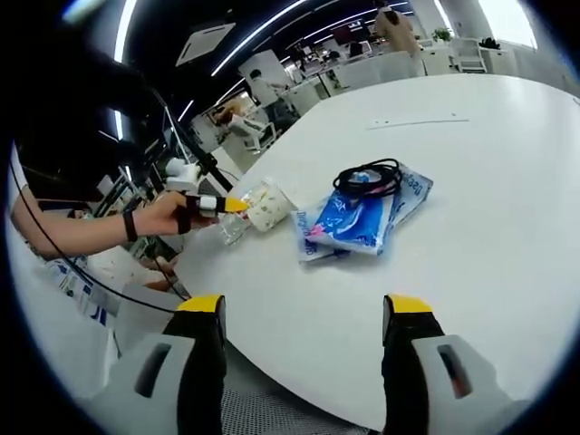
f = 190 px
Work out which of pixel column 197, row 122 and pixel column 271, row 317 is closer to the camera. Pixel column 271, row 317
Given the cup at column 266, row 206 and the bottle at column 234, row 227, return the one closer to the camera. The cup
Work out how far the blue packets at column 358, row 218 is from the camera's viewpoint. In cm, please. 24.1 centimetres
Guess how far the strip at column 417, row 121 is from the lens. In cm, please. 37.5 centimetres
the camera and pixel column 225, row 253 less than 20 centimetres apart? No
Straight-line distance, pixel column 225, row 253 to the blue packets at column 358, row 218? In cm, please. 30.0 centimetres
Pixel column 453, row 295 is how far from the camera? In cm, please. 13.3 centimetres
Tell me how far into the scene pixel column 421, row 278 sits, measured from the camera. In cm, please. 16.8 centimetres
